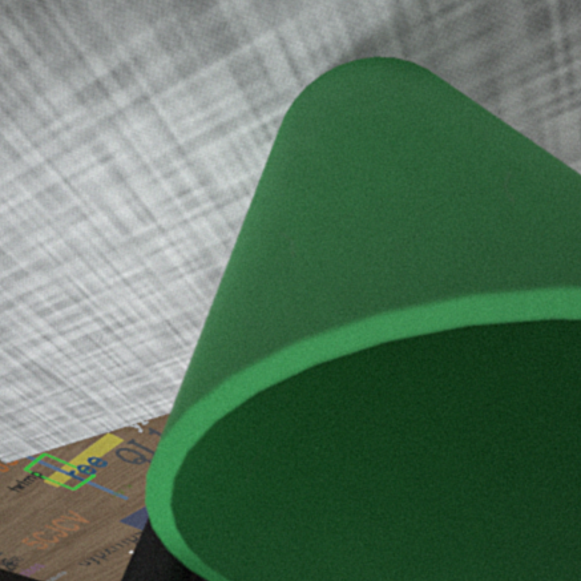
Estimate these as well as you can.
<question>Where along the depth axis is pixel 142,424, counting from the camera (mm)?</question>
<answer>230 millimetres.</answer>
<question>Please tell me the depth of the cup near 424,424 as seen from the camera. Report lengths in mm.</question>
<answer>108 millimetres.</answer>
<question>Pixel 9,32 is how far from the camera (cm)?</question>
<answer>12.0 centimetres.</answer>
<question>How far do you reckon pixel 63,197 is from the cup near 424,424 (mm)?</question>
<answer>125 millimetres.</answer>
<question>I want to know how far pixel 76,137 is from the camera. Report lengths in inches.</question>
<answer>5.4 inches.</answer>
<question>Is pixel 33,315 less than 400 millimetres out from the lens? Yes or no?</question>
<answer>Yes.</answer>
